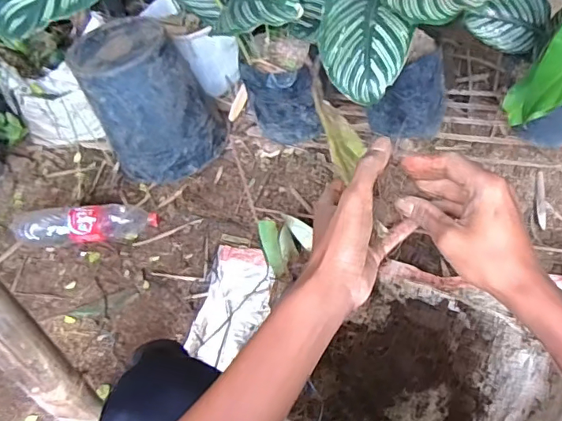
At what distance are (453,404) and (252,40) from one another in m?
0.745

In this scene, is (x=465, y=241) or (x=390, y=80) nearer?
(x=465, y=241)

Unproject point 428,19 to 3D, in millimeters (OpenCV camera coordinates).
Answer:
(188, -237, 634)

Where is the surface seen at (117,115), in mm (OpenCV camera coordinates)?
(-393, -227, 1365)

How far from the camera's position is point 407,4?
0.670 m

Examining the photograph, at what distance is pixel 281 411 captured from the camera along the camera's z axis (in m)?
0.349

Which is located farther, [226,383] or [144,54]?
[144,54]

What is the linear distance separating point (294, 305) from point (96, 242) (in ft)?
3.531

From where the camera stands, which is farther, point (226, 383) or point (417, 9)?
point (417, 9)

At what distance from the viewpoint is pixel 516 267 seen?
0.338 m

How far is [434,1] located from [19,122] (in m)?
1.373

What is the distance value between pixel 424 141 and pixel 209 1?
2.398 ft

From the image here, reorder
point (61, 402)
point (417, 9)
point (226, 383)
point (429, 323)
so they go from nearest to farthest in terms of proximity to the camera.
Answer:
point (226, 383)
point (417, 9)
point (61, 402)
point (429, 323)

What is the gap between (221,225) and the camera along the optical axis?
1299 mm

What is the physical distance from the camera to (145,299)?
117.2 cm

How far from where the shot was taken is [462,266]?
0.361 metres

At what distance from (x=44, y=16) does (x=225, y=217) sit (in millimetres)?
728

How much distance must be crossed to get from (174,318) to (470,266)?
0.864m

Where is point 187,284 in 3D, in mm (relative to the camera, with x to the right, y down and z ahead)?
(-208, 175, 1188)

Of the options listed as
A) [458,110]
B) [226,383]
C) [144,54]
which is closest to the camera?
[226,383]

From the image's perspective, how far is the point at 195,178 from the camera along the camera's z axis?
1456 millimetres

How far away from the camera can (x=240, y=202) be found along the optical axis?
1.353 m

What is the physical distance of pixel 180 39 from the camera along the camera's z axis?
155.3 cm
